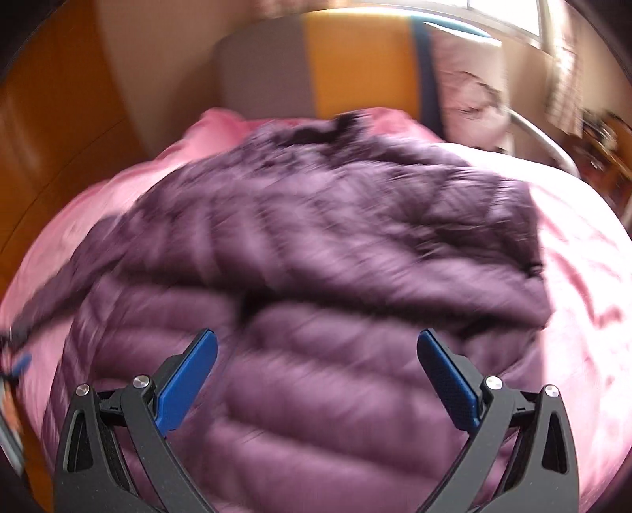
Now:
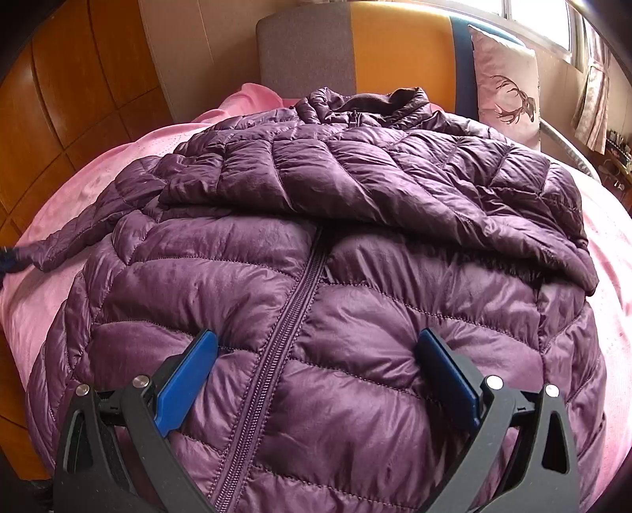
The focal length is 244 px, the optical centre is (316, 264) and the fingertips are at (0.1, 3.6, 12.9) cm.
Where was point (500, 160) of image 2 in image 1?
[437, 191]
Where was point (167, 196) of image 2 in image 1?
[126, 265]
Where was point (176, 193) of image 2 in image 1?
[133, 264]
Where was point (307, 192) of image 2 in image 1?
[230, 267]
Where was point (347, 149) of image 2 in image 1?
[270, 211]
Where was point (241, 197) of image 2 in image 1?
[181, 271]
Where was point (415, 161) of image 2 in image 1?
[343, 211]
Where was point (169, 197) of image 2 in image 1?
[128, 266]
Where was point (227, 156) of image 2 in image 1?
[173, 220]
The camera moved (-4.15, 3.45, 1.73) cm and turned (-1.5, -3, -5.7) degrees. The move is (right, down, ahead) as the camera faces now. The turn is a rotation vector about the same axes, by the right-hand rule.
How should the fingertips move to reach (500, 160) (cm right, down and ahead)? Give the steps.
In image 1: (437, 191)
Lens distortion: too large to triangulate
Depth by eye ≈ 16.2 cm
Right of the camera ≈ 17.2 cm
Down from the camera ≈ -9.8 cm
Offset = (right, down, depth) - fingertips = (17.2, -9.8, 16.2) - (0.1, 3.6, 12.9) = (17.1, -13.4, 3.3) cm
If I closed now, would that point be between the fingertips? no
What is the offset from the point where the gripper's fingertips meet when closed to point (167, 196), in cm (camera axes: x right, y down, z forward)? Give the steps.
In image 1: (126, 265)
Lens distortion: too large to triangulate
Depth by eye ≈ 16.8 cm
Right of the camera ≈ -12.3 cm
Down from the camera ≈ -5.7 cm
Offset = (right, down, depth) - fingertips = (-12.3, -5.7, 16.8) - (0.1, 3.6, 12.9) = (-12.4, -9.3, 3.9) cm
If I closed now, would that point be between the fingertips? no
